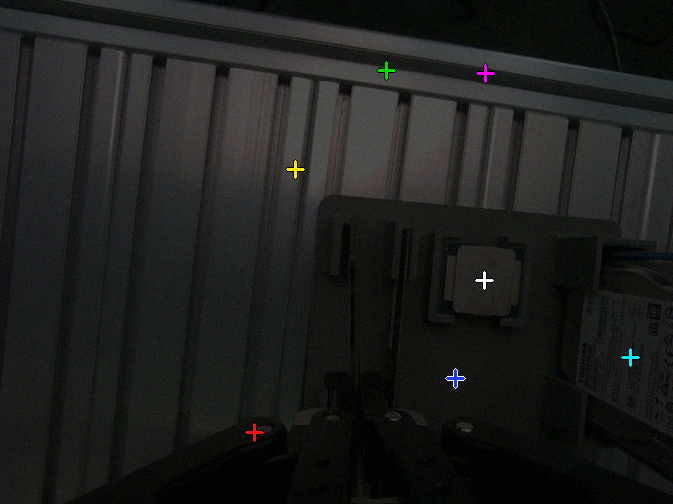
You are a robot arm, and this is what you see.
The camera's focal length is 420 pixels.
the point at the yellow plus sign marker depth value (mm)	272
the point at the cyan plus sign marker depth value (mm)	214
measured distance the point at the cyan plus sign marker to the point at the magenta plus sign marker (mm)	196
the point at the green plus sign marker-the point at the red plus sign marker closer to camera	point at the red plus sign marker
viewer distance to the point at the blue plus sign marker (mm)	272
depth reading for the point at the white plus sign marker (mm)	259
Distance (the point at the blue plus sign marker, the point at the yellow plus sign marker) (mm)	173
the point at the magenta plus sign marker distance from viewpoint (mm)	278
